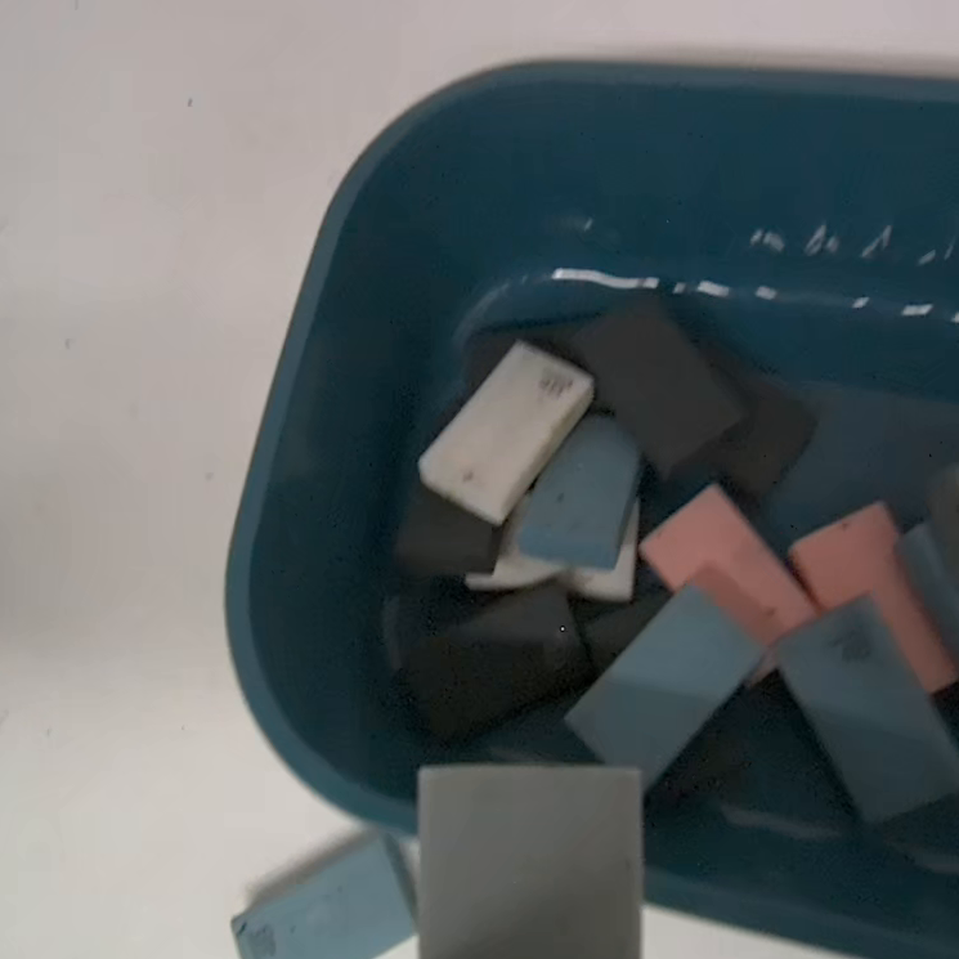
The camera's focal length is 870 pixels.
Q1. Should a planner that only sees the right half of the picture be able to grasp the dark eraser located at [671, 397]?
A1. yes

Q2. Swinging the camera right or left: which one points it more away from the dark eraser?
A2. left

